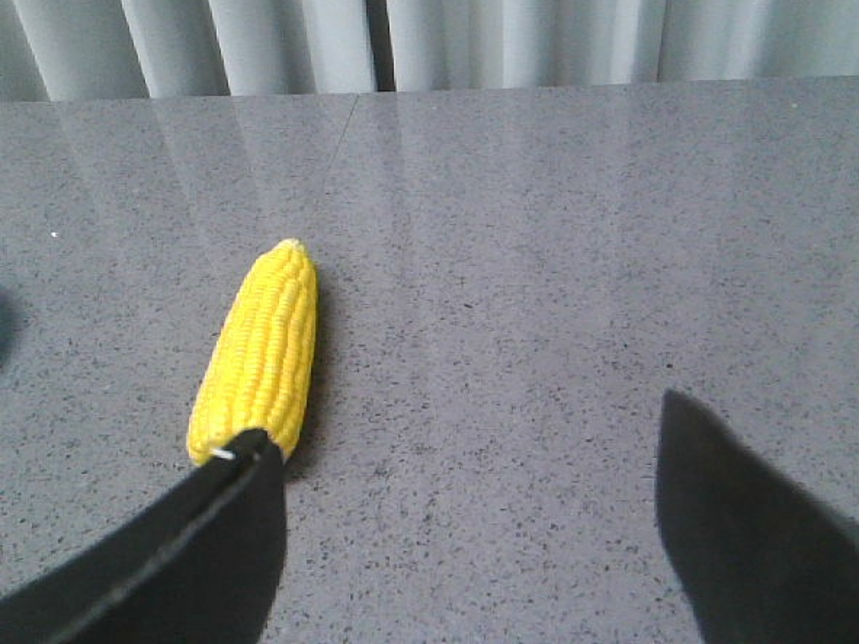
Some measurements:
> How much further along its pointing direction must the tool tip go to reach the level of the corn?
(1) 5 inches (2) 14 inches (3) 8 inches
3
> Measure the sideways offset of the corn from the jaws.
(1) 4 inches right (2) 4 inches left
2
